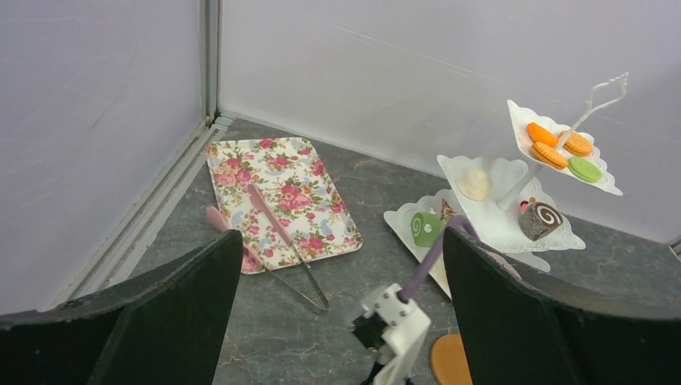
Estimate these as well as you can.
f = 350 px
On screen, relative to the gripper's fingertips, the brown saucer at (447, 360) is lower.
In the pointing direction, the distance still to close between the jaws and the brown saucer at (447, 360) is 4.7 cm.
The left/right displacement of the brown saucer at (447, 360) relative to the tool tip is 14.7 cm right.
